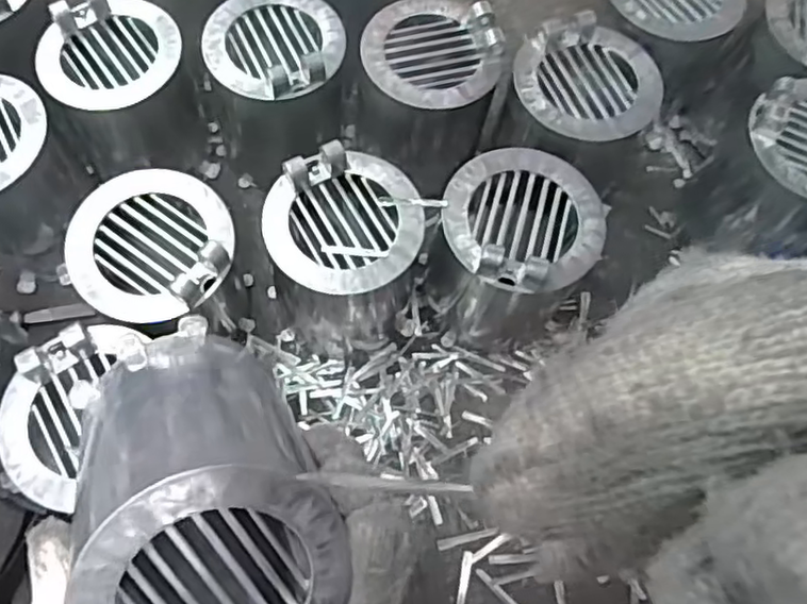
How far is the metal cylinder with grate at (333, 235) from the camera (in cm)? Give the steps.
Edge pixels: (337, 140), (337, 357)
True size ≈ 13.0 cm
Apparent size = 357 − 140 = 217 px
Focal length ≈ 690 px
Distance from the camera = focal length × true size / apparent size = 690 × 13.0 / 217 = 41.3 cm
